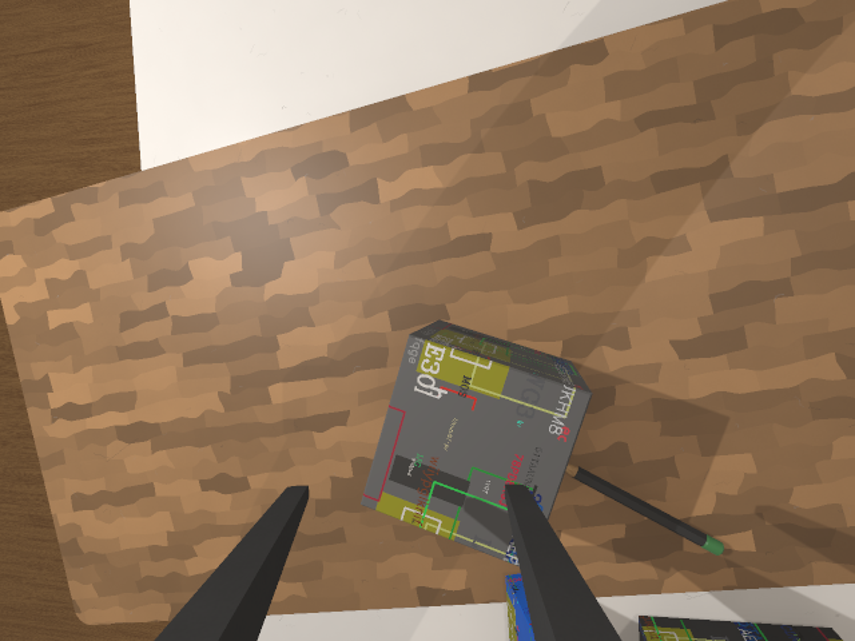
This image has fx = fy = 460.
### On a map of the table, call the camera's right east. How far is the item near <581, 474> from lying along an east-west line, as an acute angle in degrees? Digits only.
26

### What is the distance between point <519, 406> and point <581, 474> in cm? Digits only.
9.5

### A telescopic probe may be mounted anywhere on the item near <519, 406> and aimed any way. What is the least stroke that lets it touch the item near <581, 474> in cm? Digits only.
0.5

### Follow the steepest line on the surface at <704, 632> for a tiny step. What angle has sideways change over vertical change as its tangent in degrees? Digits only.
0

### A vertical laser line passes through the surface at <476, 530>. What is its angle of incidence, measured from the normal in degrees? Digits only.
0

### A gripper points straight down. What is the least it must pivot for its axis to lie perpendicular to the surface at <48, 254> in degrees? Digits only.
0

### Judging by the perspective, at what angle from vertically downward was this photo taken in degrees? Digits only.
12

